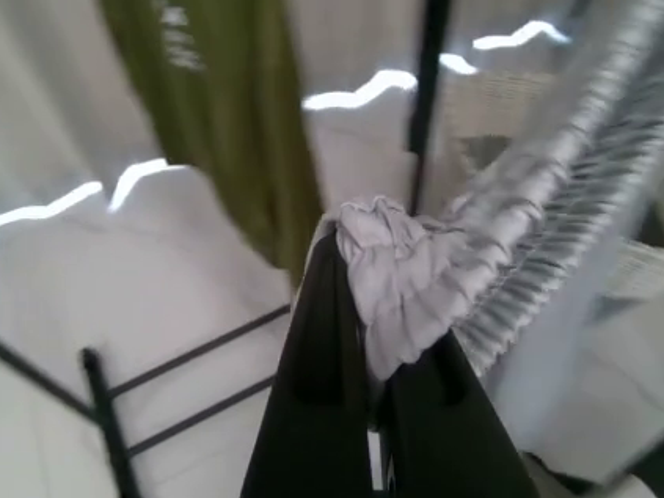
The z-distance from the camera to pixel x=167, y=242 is 1.33 m.
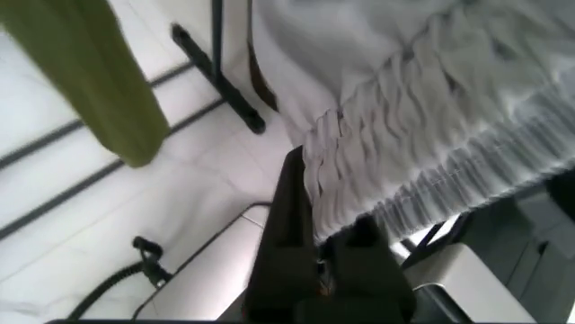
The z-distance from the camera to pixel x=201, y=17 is 0.91 m.
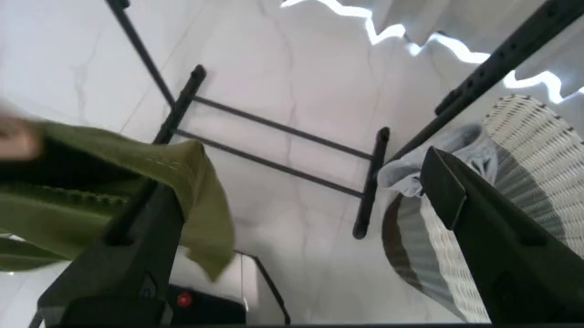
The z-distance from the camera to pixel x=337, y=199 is 0.98 m.
